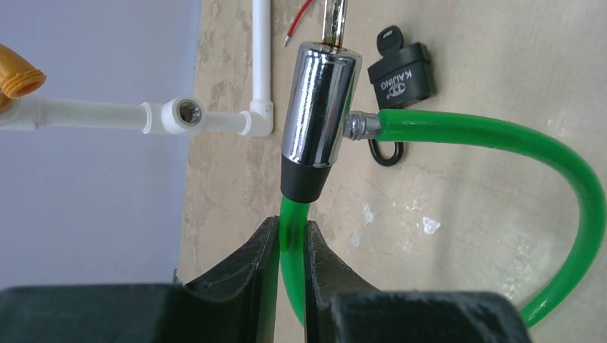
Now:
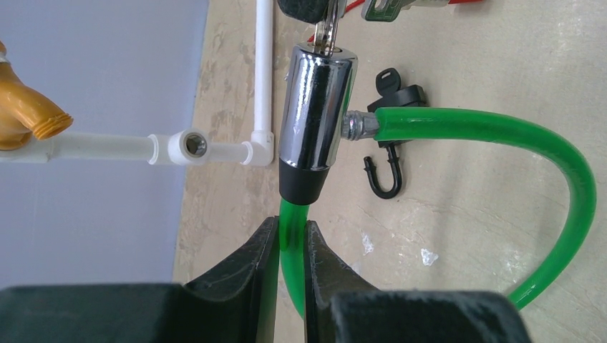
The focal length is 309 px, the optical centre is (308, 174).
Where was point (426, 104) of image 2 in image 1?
[431, 64]
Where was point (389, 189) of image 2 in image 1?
[390, 155]
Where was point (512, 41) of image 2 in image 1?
out of view
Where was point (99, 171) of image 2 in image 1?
[101, 146]
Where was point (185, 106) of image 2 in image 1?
[184, 79]
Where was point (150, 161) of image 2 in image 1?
[144, 130]
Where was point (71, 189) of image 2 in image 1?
[75, 163]
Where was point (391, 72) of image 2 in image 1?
[393, 30]
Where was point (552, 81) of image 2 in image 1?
[570, 31]
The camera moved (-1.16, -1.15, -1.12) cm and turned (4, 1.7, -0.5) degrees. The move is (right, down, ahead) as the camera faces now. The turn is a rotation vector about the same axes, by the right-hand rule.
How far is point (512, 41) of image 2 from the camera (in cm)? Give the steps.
Same point in image 1: out of view, so can't triangulate
Estimated depth ≈ 25.9 cm
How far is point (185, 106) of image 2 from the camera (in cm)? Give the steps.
Same point in image 1: (184, 79)
Lens distortion: small
Without the rotation = (184, 79) rotated by (-4, -1.7, 0.5) degrees = (176, 100)
Disparity in x = 176 - 185 = -9 px, too small to triangulate
Estimated depth ≈ 65.6 cm
